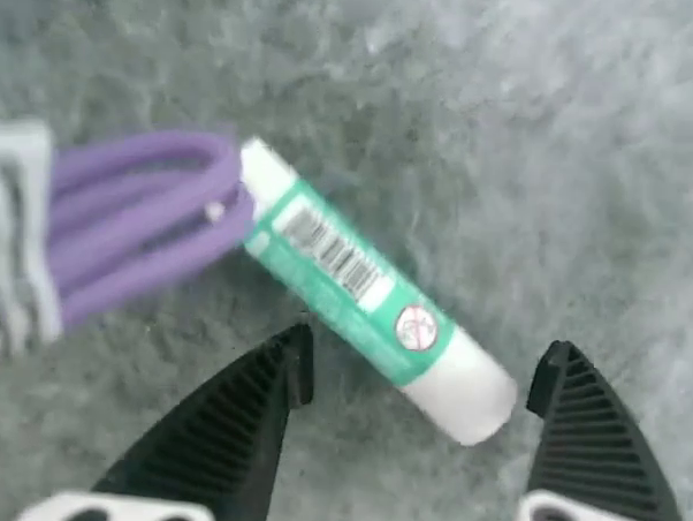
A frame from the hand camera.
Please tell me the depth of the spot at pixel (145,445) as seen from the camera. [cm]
8.7 cm.

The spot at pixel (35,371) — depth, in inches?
4.9 in.

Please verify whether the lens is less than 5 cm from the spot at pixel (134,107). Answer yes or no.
No.

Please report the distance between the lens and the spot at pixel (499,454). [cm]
13.4 cm.

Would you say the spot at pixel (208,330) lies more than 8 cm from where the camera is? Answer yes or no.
Yes.

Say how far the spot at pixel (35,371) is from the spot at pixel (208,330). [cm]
4.1 cm.

